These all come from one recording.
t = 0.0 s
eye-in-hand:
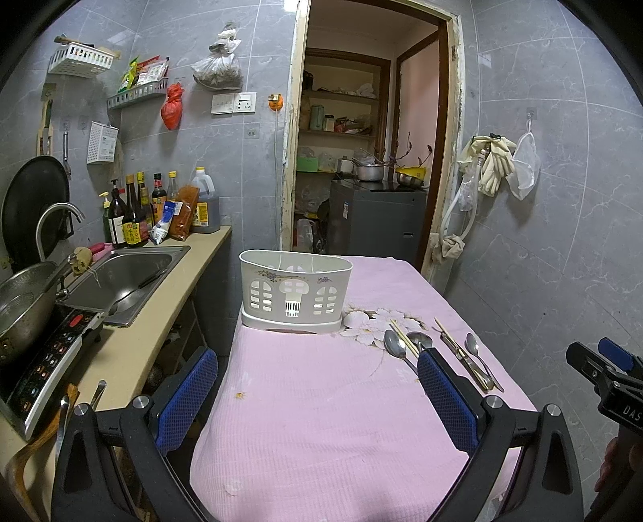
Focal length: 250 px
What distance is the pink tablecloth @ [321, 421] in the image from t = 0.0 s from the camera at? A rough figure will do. The camera is 28 cm from the pink tablecloth @ [321, 421] in the image from t = 0.0 s.
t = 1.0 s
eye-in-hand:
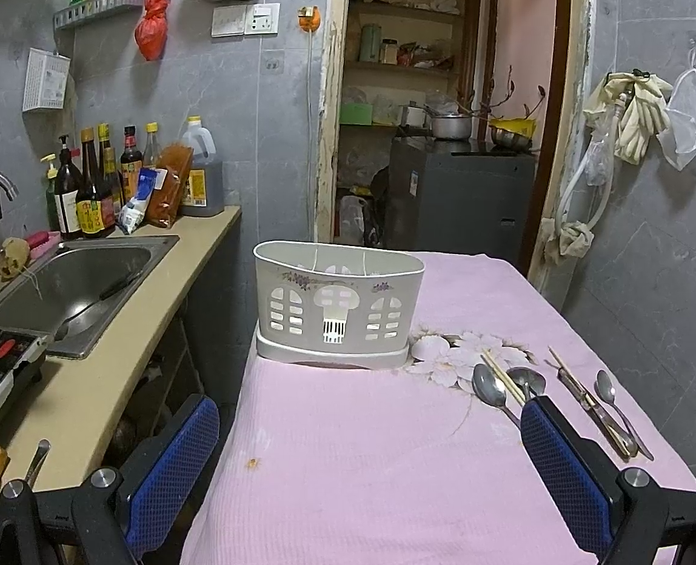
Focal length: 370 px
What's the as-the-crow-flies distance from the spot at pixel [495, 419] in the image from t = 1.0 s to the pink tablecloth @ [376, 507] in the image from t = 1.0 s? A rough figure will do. Around 17 cm.
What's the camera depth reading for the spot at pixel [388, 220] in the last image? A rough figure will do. I'd say 181 cm.
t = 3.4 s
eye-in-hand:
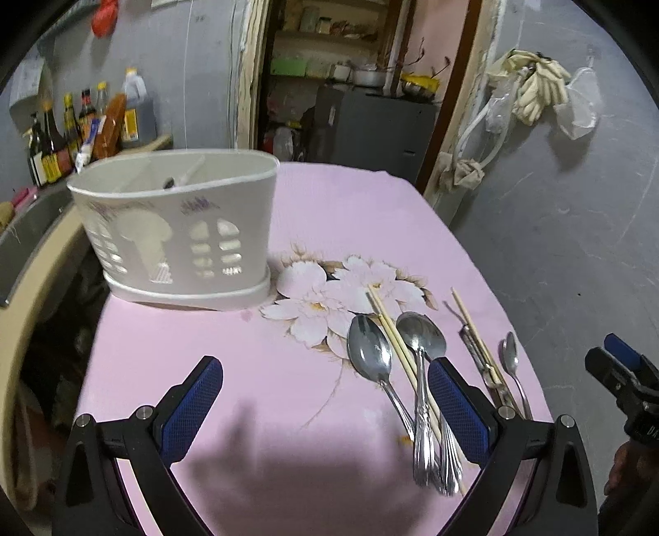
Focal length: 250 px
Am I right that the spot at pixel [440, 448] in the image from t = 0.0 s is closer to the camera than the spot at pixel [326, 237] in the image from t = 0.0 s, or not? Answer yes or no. Yes
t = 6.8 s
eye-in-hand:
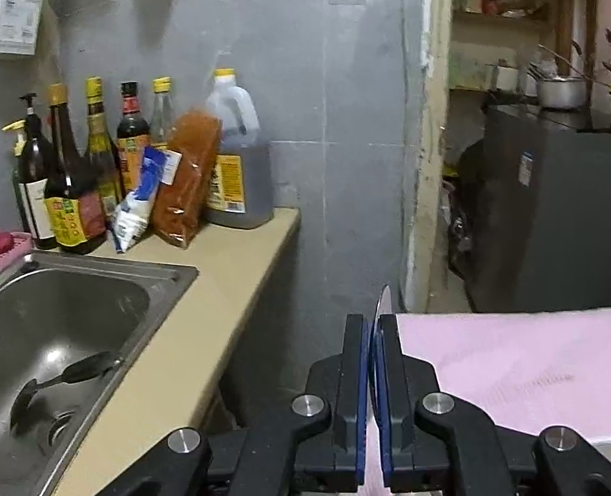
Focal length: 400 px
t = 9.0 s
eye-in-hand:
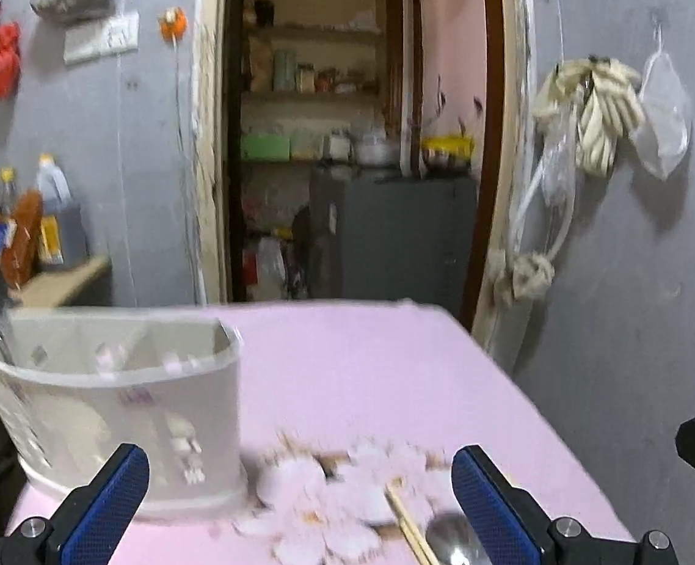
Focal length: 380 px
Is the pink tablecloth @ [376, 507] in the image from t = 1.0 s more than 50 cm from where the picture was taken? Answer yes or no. No
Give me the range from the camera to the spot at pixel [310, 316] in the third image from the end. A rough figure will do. About 23 cm.
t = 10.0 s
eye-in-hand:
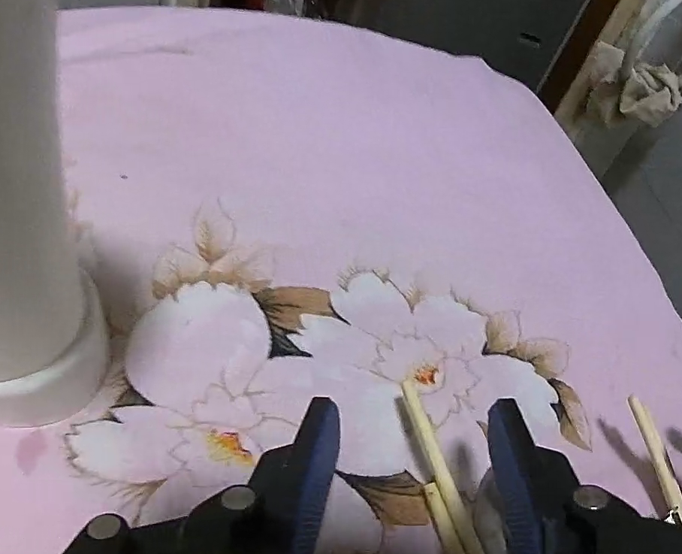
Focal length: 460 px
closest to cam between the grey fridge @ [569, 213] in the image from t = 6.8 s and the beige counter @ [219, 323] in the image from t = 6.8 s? The beige counter, it seems.
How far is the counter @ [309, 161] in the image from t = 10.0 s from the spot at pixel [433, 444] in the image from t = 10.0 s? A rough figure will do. Looks like 15 cm.
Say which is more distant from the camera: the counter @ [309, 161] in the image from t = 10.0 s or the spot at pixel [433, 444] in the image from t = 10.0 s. That would be the counter @ [309, 161] in the image from t = 10.0 s.
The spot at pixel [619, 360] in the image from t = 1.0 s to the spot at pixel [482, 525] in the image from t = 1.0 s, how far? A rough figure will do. About 89 cm.
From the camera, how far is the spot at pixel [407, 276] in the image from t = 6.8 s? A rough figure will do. Looks like 74 cm.
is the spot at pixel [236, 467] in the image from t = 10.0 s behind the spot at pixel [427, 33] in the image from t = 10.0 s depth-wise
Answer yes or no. No
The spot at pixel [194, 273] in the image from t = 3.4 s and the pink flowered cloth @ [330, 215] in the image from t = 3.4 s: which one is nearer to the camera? The spot at pixel [194, 273] in the image from t = 3.4 s, it seems.
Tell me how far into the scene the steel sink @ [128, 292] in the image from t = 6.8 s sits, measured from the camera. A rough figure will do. 51 cm, roughly.
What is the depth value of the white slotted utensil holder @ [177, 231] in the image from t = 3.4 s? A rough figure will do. Approximately 15 cm.
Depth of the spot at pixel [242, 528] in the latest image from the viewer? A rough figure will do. Around 7 cm.
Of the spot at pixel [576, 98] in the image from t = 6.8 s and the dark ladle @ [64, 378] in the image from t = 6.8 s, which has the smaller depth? The dark ladle @ [64, 378] in the image from t = 6.8 s, by the look of it.
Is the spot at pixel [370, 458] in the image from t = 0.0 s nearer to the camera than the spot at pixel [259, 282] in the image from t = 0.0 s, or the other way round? That would be the spot at pixel [370, 458] in the image from t = 0.0 s.
